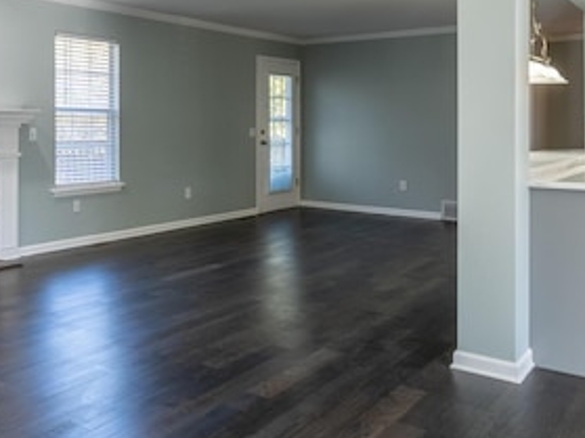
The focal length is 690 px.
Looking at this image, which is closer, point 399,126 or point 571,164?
point 571,164

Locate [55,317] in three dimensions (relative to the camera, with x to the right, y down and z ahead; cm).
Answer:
(-144, 60, 405)

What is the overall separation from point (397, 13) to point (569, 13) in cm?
174

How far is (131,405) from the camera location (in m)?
2.83

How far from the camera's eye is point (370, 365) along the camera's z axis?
3.41 metres

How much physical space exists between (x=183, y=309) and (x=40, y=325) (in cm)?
89

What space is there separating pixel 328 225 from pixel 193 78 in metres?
2.26

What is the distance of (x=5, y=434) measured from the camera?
8.22ft

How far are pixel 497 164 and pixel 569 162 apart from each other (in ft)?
6.84

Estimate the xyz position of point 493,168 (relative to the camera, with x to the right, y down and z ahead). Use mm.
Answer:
(906, -236, 3286)

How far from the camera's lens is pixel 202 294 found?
468 centimetres

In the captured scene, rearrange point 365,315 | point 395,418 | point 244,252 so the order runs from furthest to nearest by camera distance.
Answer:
point 244,252 → point 365,315 → point 395,418

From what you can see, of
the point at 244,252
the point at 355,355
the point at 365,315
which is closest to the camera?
the point at 355,355

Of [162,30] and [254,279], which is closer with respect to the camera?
[254,279]

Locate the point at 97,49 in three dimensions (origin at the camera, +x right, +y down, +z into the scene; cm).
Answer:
(-192, -167, 648)

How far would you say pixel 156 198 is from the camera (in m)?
7.26

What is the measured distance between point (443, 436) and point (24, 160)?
14.7ft

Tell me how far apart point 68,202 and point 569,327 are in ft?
14.7

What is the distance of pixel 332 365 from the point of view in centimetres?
339

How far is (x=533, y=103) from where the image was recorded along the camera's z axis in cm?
897

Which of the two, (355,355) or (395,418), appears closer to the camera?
(395,418)

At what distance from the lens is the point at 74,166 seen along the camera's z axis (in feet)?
20.7

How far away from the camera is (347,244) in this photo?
6.74m
